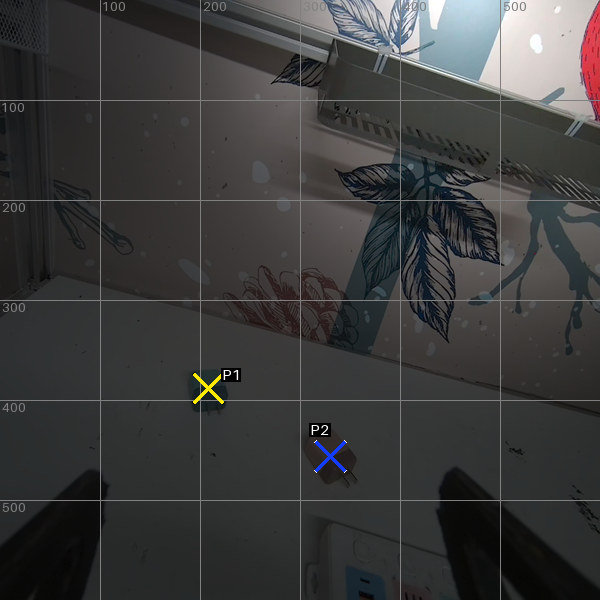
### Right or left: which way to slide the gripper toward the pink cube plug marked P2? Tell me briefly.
Right for the pink cube plug marked P2.

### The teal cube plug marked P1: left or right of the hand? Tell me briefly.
Going by the photo, left.

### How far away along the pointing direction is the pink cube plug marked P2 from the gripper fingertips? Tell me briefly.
Approx. 201 mm.

